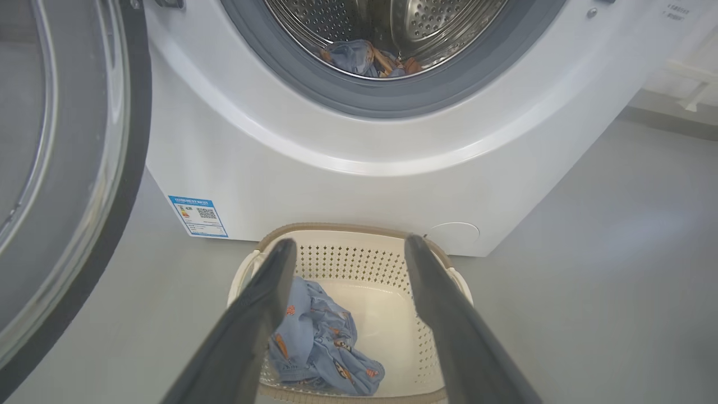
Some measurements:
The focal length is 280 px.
farther of the steel drum seen at (437,22) and the little blue label seen at (197,216) ... The steel drum.
the point at (369,353) z-depth ... 428 millimetres.
real distance the steel drum seen at (437,22) to the little blue label seen at (197,216) ... 591 millimetres.
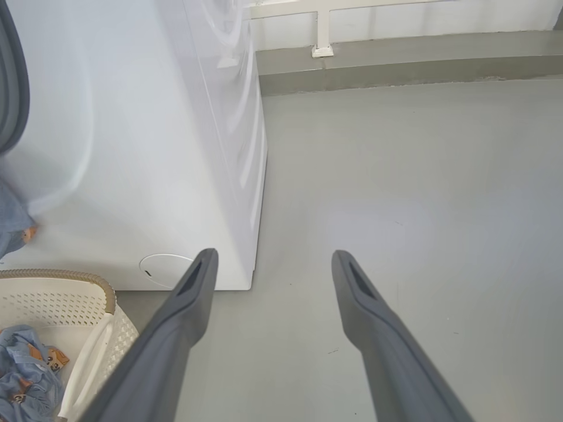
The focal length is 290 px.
farther of the point at (350,86) and the grey gasket seen at (5,88) ... The point at (350,86).
the point at (393,189) z-depth ... 630 millimetres.
real distance the point at (345,20) to the grey gasket seen at (5,88) ... 1011 millimetres.
